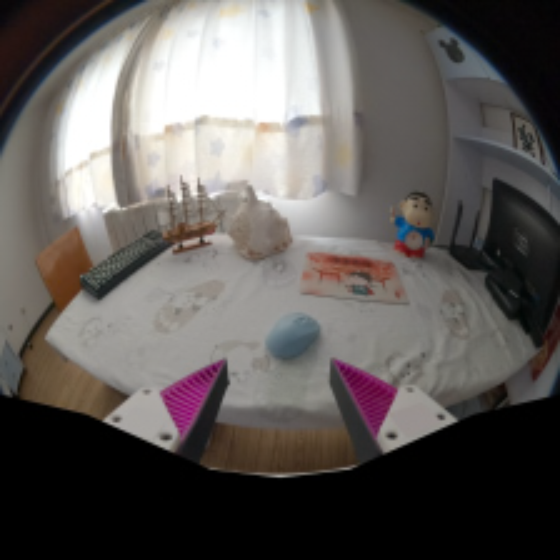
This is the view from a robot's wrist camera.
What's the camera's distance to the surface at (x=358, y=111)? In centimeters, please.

57.6 cm.

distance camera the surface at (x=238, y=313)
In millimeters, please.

420 mm.

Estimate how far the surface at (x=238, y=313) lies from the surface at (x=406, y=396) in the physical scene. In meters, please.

0.364 m.

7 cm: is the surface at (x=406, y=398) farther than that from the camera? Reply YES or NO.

YES.

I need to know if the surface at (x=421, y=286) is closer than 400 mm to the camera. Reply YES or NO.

NO.

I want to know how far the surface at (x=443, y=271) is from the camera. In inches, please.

22.1 in.

